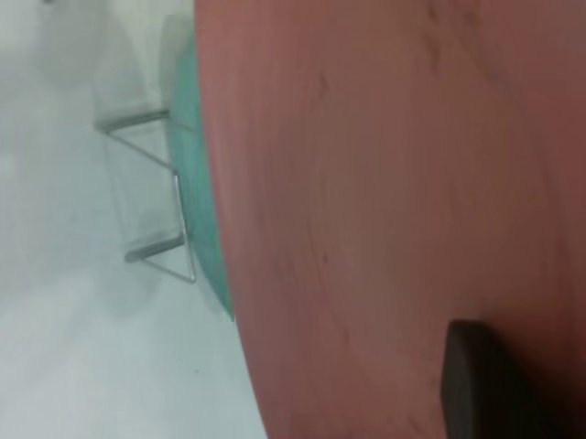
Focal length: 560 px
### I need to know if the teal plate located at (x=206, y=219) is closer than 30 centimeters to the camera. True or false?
false

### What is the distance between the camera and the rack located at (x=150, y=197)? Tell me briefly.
37.0 centimeters, roughly.

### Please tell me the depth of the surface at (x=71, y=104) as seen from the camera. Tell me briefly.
It's 33.3 centimeters away.

